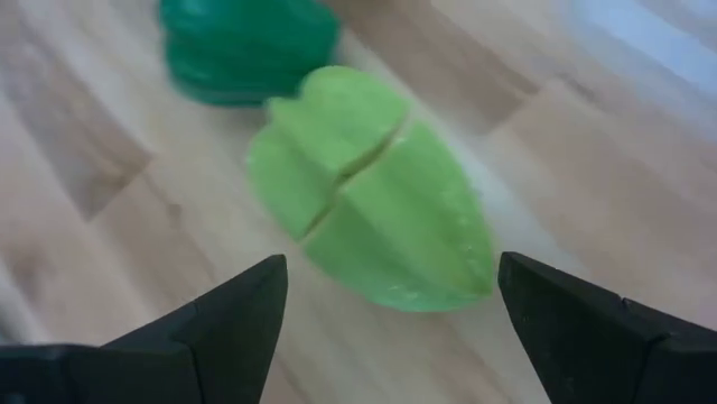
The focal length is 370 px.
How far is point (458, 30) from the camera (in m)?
0.128
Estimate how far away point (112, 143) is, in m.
0.153
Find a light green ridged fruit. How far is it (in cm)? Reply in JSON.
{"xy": [364, 191], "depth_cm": 8.8}
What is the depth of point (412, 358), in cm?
11.9
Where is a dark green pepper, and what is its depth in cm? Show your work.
Pixel: (244, 45)
Endpoints: (166, 52), (332, 52)
Span in the image = 332 - 166 = 166 px
True span ≈ 5.3 cm
Distance from the camera = focal length · true span / span in the image = 370 · 5.3 / 166 = 11.8 cm
